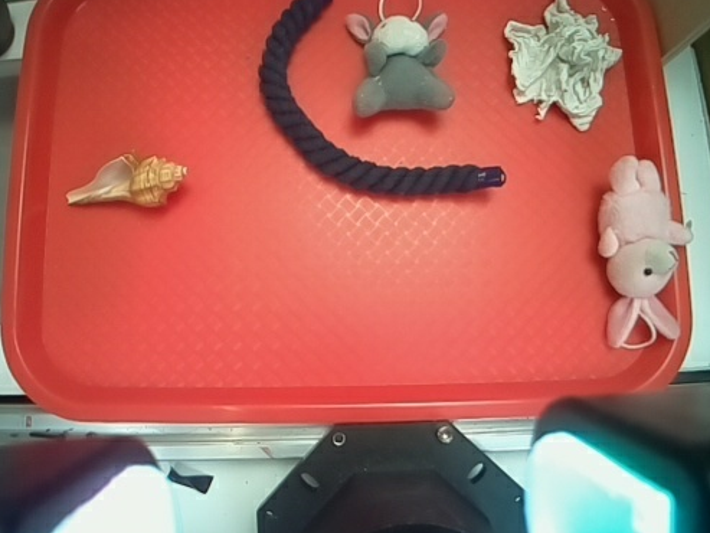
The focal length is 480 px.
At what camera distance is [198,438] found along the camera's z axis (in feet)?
0.880

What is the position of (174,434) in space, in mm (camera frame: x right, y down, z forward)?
(-103, 96, 267)

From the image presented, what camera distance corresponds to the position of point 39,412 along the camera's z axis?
269 mm

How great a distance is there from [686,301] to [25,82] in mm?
414

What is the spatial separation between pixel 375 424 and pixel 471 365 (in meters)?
0.066

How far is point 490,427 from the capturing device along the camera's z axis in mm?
270

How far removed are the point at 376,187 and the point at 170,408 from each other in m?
0.169

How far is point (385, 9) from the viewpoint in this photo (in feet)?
0.988

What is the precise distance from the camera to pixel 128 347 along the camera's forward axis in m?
0.269

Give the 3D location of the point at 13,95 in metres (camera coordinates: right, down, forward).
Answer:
(-0.223, -0.112, 0.296)

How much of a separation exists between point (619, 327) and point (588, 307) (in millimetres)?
21

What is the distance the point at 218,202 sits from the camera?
0.280 m

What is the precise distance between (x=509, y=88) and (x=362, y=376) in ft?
0.657

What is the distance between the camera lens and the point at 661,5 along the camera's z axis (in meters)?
0.287

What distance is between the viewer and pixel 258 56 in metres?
0.292

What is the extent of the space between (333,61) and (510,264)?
165mm

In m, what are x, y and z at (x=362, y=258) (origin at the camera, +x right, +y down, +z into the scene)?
(0.004, -0.005, 0.279)

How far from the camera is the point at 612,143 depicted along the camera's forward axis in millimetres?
296
